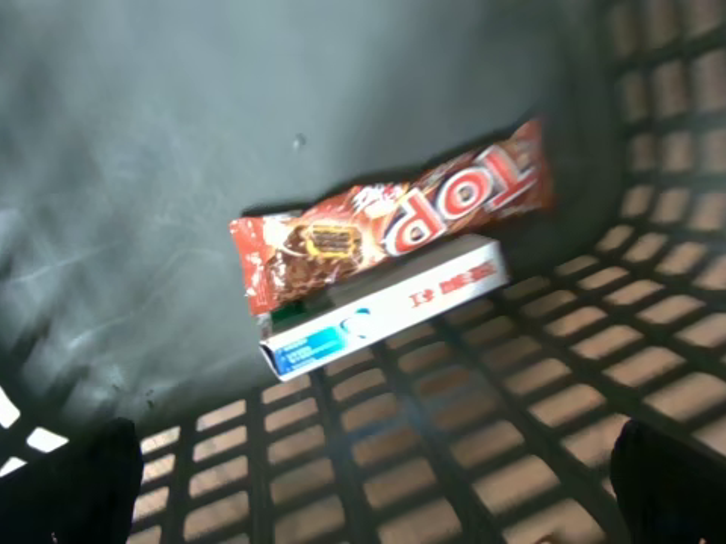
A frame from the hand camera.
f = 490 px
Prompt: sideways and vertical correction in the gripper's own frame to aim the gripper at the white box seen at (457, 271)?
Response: You'd move 41 mm to the right and 35 mm down.

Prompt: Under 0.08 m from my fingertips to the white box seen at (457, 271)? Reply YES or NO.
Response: NO.

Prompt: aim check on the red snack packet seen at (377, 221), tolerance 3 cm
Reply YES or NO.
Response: YES.

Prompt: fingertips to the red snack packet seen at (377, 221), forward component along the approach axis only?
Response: 177 mm from the fingertips.

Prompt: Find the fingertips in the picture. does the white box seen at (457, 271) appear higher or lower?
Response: The white box seen at (457, 271) is higher in the picture.

